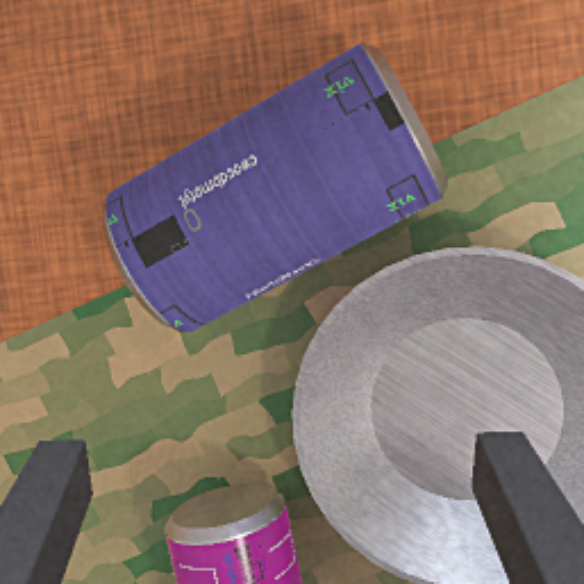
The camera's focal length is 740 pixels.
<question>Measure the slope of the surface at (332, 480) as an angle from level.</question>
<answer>approx. 40°</answer>
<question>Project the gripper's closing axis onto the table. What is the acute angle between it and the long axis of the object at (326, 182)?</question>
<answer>approx. 28°</answer>
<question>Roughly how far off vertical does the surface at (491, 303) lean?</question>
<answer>approx. 58°</answer>
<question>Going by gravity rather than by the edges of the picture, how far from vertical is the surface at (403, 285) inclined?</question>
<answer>approx. 51°</answer>
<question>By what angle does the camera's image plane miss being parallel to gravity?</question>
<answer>approx. 79°</answer>
